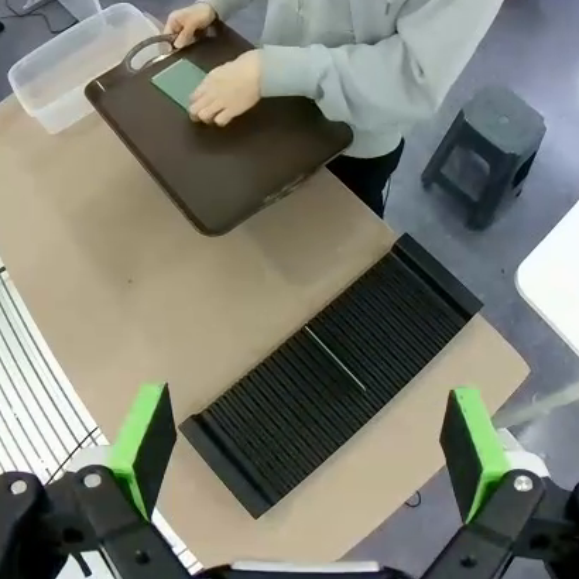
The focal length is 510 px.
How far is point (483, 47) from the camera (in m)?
2.325
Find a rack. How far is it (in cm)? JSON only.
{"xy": [273, 434], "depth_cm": 72.1}
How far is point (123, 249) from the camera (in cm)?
87.0
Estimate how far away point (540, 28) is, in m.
2.413
